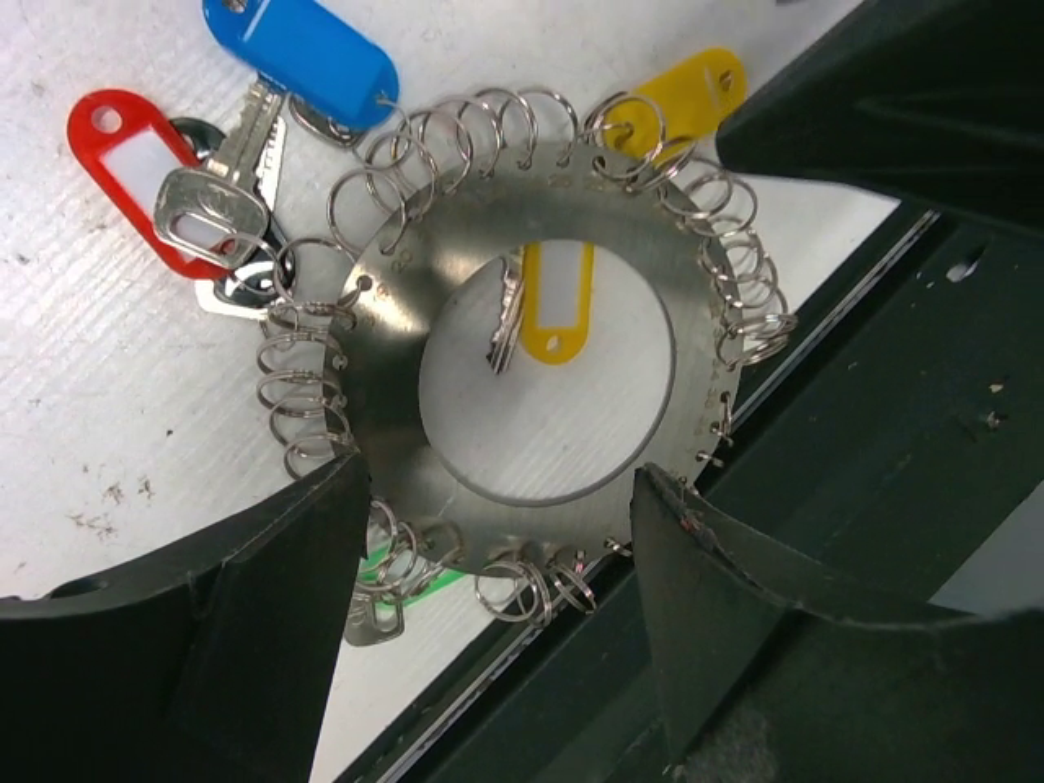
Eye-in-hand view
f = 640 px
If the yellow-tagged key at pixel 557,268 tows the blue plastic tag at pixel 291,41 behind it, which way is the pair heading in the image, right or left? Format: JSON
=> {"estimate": "right"}
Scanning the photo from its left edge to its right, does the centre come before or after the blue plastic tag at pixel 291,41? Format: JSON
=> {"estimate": "after"}
